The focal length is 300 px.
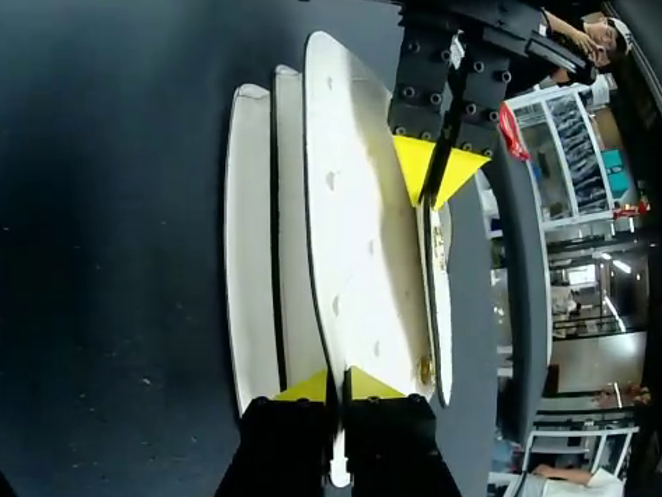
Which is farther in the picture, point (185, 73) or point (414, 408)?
point (185, 73)

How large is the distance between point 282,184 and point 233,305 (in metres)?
0.066

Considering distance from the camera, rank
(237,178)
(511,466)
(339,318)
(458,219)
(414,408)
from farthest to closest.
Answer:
(511,466), (458,219), (237,178), (339,318), (414,408)

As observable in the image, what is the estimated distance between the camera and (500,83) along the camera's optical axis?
0.108m

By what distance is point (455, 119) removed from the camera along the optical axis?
0.414 ft

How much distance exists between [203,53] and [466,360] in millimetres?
409

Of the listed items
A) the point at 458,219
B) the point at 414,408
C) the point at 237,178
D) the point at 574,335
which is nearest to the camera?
the point at 414,408

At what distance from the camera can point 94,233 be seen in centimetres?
9.2

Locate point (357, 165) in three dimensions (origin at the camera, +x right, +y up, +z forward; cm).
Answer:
(1.2, 3.9, 13.6)

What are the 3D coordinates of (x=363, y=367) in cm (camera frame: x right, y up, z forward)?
(1.3, -5.0, 11.7)

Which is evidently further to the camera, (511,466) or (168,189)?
(511,466)

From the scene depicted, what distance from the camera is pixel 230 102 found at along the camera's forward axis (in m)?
0.148

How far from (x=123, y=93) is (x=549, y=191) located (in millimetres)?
3115

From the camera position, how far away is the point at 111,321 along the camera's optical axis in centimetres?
9.3

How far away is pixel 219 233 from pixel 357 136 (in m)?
0.083

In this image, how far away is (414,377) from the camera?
14.7 centimetres

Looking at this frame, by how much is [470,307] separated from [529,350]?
71.7cm

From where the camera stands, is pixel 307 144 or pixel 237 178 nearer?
pixel 307 144

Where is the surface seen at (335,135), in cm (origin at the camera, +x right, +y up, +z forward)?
(0.2, 5.1, 12.6)

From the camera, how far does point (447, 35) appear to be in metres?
0.098

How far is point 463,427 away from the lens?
0.314m

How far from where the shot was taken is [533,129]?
91.28 inches

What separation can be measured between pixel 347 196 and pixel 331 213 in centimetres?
1.6
